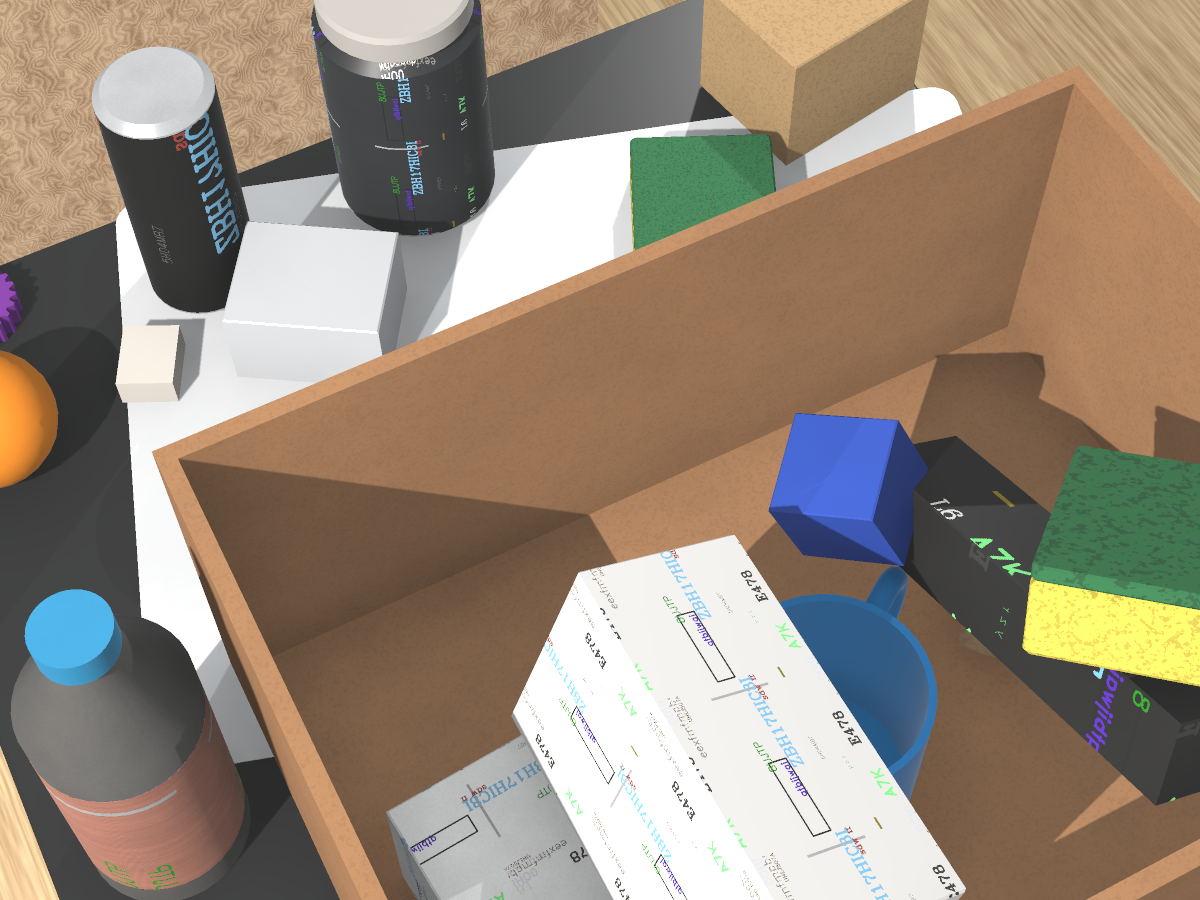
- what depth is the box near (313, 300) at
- 91.1 centimetres.
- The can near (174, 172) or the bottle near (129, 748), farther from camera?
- The can.
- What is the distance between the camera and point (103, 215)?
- 139.9 centimetres.
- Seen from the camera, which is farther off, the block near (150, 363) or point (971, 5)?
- Point (971, 5).
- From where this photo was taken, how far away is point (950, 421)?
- 92.2 centimetres.
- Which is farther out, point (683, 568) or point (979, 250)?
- Point (979, 250).
